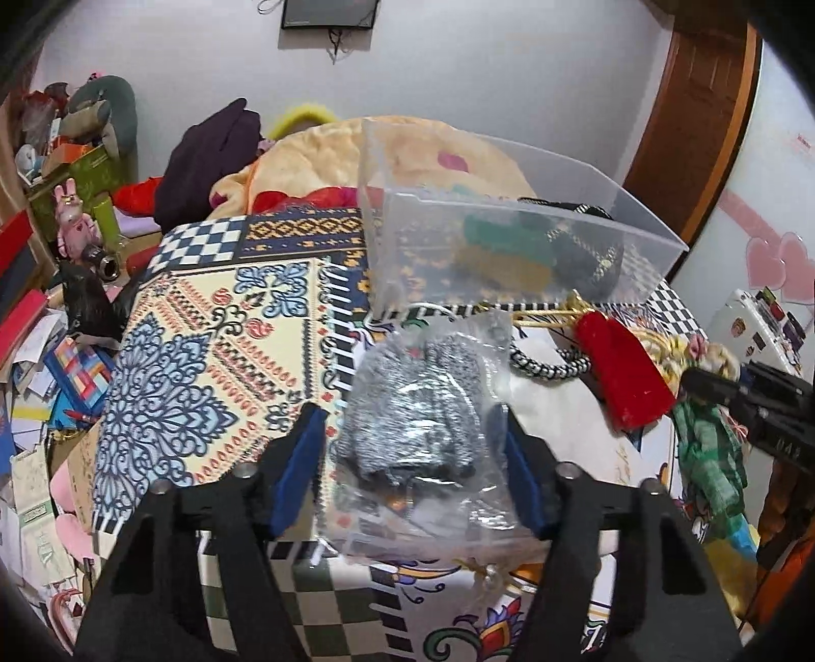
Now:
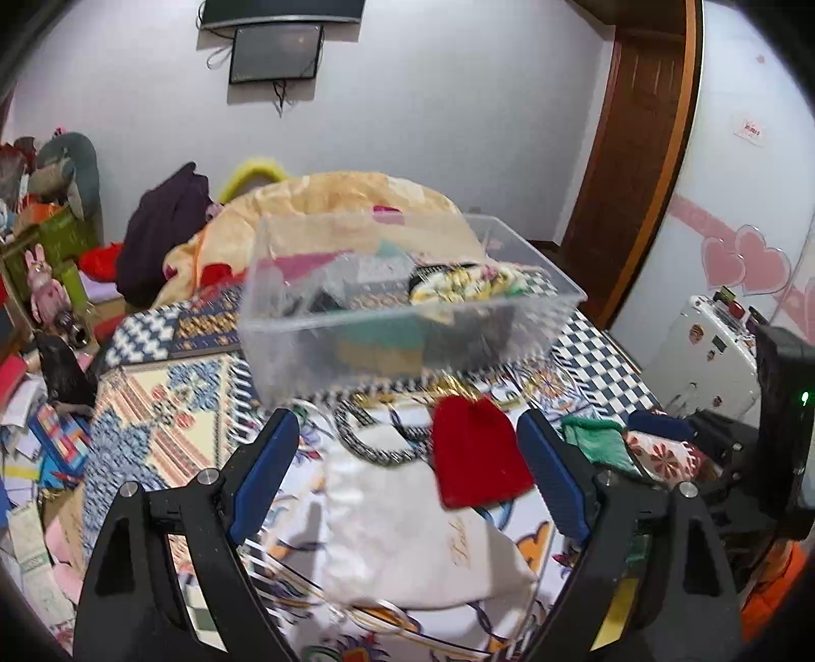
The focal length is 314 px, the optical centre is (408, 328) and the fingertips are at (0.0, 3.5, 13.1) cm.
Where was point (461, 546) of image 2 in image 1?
[625, 476]
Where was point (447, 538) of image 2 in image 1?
[614, 467]
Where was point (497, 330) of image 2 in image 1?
[614, 264]
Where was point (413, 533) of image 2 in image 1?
[584, 462]
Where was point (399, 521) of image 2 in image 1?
[568, 448]
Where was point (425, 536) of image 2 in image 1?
[594, 466]
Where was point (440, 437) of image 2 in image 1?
[597, 353]
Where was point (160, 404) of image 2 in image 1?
[223, 310]
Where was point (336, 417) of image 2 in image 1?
[486, 322]
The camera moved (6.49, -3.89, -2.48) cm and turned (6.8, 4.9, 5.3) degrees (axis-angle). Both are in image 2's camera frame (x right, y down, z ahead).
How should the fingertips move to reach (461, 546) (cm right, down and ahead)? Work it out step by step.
Same point in image 1: (625, 476)
Lens distortion: too large to triangulate
Estimated depth ≈ 12.5 cm
Right of the camera ≈ 2.6 cm
Down from the camera ≈ 10.6 cm
Offset = (right, down, depth) − fingertips = (2.6, 10.6, 12.5) − (0.0, 3.5, 13.1) = (2.6, 7.1, -0.6) cm
If I closed now, would that point be between the fingertips? no
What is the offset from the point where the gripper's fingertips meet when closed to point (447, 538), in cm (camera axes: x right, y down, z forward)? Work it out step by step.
Same point in image 1: (614, 467)
Lens distortion: too large to triangulate
Estimated depth ≈ 12.8 cm
Right of the camera ≈ 1.9 cm
Down from the camera ≈ 10.2 cm
Offset = (right, down, depth) − fingertips = (1.9, 10.2, 12.8) − (0.0, 3.5, 13.1) = (1.9, 6.7, -0.3) cm
If I closed now, would that point be between the fingertips? no
